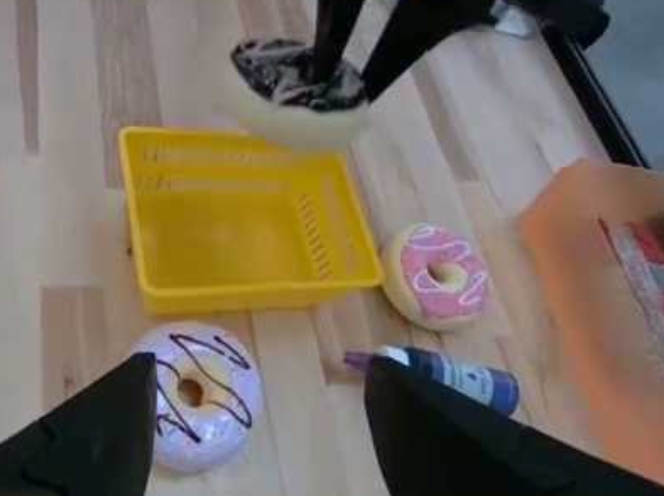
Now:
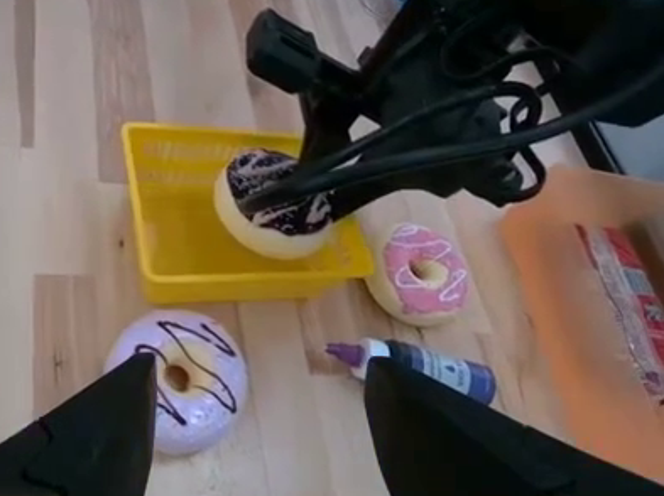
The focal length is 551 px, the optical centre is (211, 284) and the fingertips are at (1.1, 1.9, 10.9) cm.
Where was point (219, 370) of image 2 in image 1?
[234, 385]
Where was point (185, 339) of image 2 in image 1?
[197, 353]
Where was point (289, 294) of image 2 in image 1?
[302, 301]
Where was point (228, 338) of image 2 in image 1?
[242, 350]
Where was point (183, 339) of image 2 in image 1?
[196, 353]
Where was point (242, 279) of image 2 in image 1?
[247, 290]
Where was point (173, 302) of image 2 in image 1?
[182, 313]
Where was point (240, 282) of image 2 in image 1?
[245, 293]
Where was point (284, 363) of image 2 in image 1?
[300, 374]
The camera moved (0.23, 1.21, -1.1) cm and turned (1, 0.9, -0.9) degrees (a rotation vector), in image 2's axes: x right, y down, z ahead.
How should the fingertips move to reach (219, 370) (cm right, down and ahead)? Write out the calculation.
In image 1: (234, 385)
Lens distortion: small
Corrected for the turn = (234, 385) rotated by (-1, -0.9, 0.9) degrees = (224, 395)
Shift in y = 395 − 370 = 25 px
Pixels from centre = 395 − 284 = 111 px
Depth = (focal length × move down − pixels from centre × move ahead) ÷ shift = (551 × 1.21 − 111 × (-1.1)) ÷ 25 = (666.71 − (-122.1)) ÷ 25 = 788.81 ÷ 25 = 31.6 cm
Right of the camera = (x − centre x) × depth ÷ focal length = (219 − 211) × 31.6 ÷ 551 = 0.5 cm
Down from the camera = (y − centre y) × depth ÷ focal length = (370 − 284) × 31.6 ÷ 551 = 4.9 cm
From the fingertips = (right, down, depth) − fingertips = (0.5, 4.9, 31.6) − (1.1, 1.9, 10.9) = (-0.6, 3.0, 20.7) cm
Between the fingers? no
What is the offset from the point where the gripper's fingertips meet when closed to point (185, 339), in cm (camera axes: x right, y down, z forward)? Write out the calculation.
In image 1: (197, 353)
Lens distortion: small
Corrected for the turn = (197, 353) rotated by (-1, -0.9, 0.9) degrees = (187, 363)
Shift in y = 363 − 339 = 24 px
Pixels from centre = 363 − 284 = 79 px
Depth = (focal length × move down − pixels from centre × move ahead) ÷ shift = (551 × 1.21 − 79 × (-1.1)) ÷ 24 = (666.71 − (-86.9)) ÷ 24 = 753.61 ÷ 24 = 31.4 cm
Right of the camera = (x − centre x) × depth ÷ focal length = (185 − 211) × 31.4 ÷ 551 = -1.5 cm
Down from the camera = (y − centre y) × depth ÷ focal length = (339 − 284) × 31.4 ÷ 551 = 3.1 cm
From the fingertips = (right, down, depth) − fingertips = (-1.5, 3.1, 31.4) − (1.1, 1.9, 10.9) = (-2.6, 1.2, 20.5) cm
Between the fingers? no
